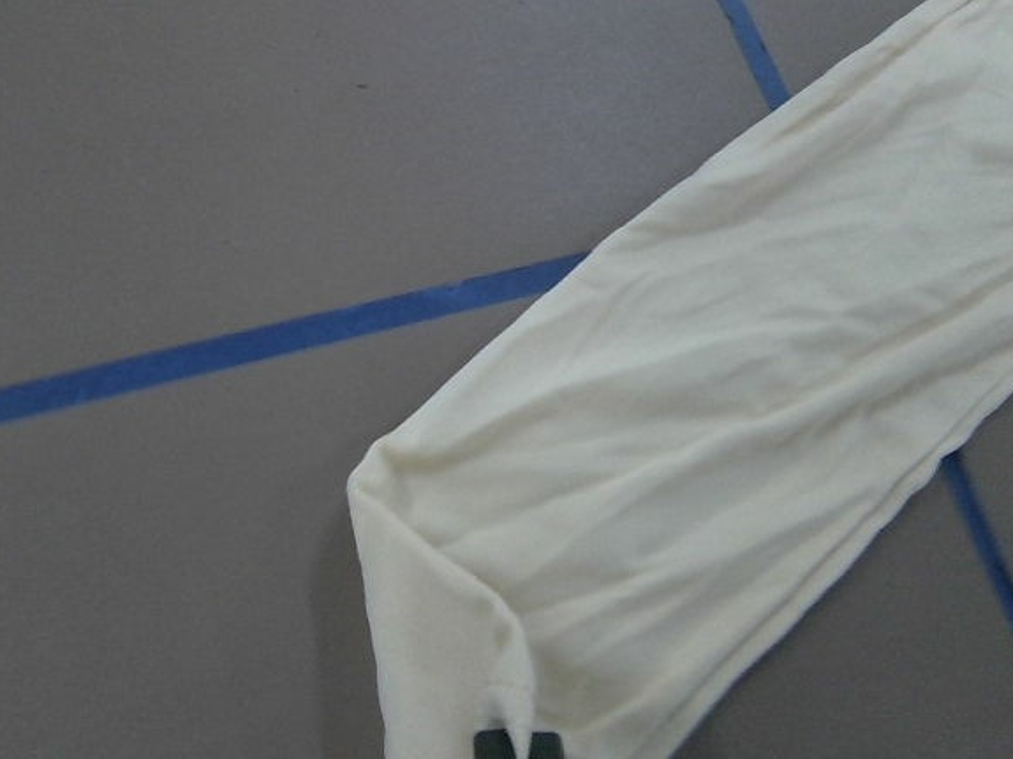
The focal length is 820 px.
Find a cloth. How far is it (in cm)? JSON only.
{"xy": [622, 502], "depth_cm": 23.1}
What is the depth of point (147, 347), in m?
0.23
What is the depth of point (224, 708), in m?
0.20
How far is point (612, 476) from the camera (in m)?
0.23
